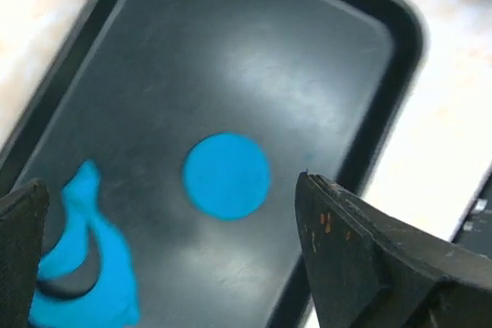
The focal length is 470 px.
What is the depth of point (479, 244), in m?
0.358
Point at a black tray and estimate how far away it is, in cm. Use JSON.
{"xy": [236, 37], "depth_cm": 36.5}
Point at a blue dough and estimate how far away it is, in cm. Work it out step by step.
Location: (226, 167)
Opposite edges: (183, 176), (269, 176)
Span in pixels = 269 - 183 = 86 px
Actual span ≈ 6.5 cm
Distance from the camera = focal length * actual span / span in pixels = 470 * 6.5 / 86 = 35.5 cm
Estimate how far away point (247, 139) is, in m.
0.352
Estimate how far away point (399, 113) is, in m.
0.343
